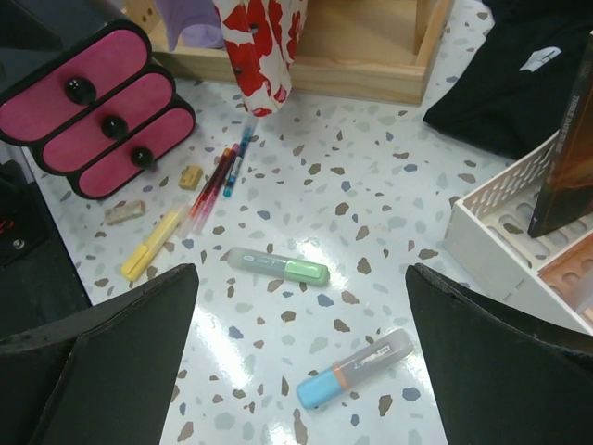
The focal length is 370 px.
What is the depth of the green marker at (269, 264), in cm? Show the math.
Real size ≈ 11.9 cm
Endpoints: (229, 256), (328, 277)
Size in the image = sqrt((328 - 229)^2 + (277 - 256)^2) = 101 px
Depth = focal length * real size / size in the image = 370 * 11.9 / 101 = 43.6 cm
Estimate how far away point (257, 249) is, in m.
0.44
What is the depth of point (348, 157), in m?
0.47
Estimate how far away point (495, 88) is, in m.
0.42
